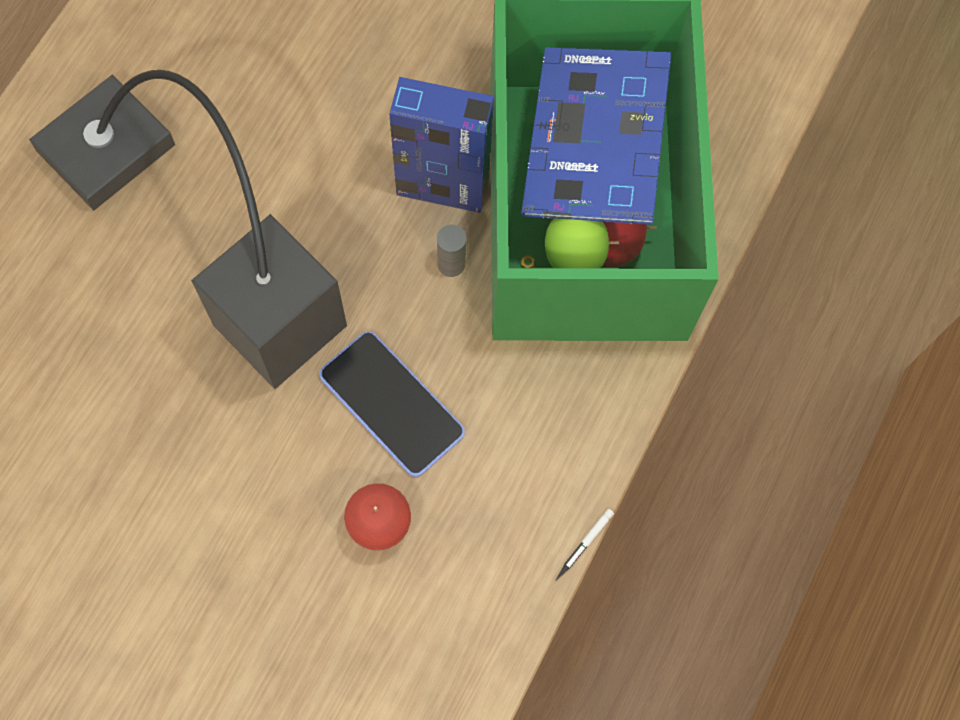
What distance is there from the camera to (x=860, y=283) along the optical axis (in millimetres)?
2433

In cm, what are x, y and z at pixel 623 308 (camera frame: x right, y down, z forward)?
(13.7, -4.9, 130.7)

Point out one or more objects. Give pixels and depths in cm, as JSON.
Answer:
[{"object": "book", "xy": [597, 135], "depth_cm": 131.8}, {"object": "pen", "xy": [586, 542], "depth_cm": 132.2}]

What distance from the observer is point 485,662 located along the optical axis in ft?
4.24

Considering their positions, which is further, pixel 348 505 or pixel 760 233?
pixel 760 233

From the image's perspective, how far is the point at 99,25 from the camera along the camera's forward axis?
1500 millimetres

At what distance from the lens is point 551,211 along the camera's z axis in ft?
4.26

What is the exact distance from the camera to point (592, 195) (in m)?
1.30

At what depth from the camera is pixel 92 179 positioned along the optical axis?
4.615 feet

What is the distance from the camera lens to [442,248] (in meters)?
1.35

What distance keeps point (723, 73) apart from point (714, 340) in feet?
3.12

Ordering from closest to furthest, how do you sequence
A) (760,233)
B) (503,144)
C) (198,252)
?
1. (503,144)
2. (198,252)
3. (760,233)

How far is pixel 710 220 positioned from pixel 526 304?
0.617 feet

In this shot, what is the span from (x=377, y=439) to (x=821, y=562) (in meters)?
1.15

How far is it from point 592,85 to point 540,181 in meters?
0.11

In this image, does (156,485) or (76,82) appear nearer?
(156,485)

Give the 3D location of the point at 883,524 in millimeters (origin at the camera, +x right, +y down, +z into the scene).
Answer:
(566, 231, 1918)

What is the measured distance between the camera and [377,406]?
1361 mm
